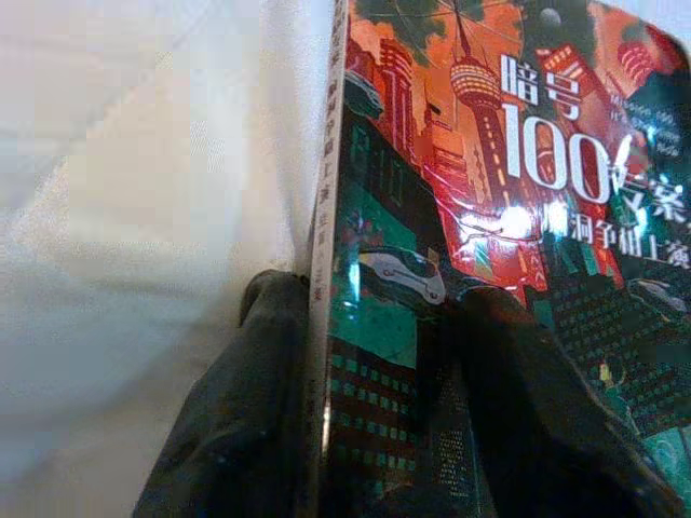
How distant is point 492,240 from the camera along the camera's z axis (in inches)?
4.20

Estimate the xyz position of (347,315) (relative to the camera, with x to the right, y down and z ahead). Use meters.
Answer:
(-0.001, 0.010, 0.082)

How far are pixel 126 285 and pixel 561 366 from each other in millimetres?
78

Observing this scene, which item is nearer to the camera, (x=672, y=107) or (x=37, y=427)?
(x=37, y=427)

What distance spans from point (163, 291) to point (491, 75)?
0.098 m

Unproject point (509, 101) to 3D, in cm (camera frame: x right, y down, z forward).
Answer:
(4.2, -4.3, 11.8)

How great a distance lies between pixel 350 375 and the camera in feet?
0.257

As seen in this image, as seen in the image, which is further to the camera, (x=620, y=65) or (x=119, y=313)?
(x=620, y=65)

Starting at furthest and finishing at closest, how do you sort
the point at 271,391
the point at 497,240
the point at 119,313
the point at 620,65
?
1. the point at 620,65
2. the point at 497,240
3. the point at 119,313
4. the point at 271,391

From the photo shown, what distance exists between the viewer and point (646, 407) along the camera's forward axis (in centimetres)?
11.2

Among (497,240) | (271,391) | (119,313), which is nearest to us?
(271,391)

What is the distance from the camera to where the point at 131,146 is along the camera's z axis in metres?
0.090

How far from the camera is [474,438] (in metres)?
0.086

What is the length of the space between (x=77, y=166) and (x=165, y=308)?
3.2cm

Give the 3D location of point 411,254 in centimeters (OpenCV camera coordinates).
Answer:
(1.3, -0.1, 9.4)

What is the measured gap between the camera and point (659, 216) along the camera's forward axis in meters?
0.133

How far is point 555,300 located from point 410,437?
5.3cm

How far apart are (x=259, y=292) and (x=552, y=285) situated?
72 mm

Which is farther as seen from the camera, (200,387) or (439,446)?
(439,446)

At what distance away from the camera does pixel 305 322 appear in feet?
0.263

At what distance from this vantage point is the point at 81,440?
81 mm

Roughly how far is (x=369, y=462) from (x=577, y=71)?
12.4 centimetres

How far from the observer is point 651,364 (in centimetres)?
11.7
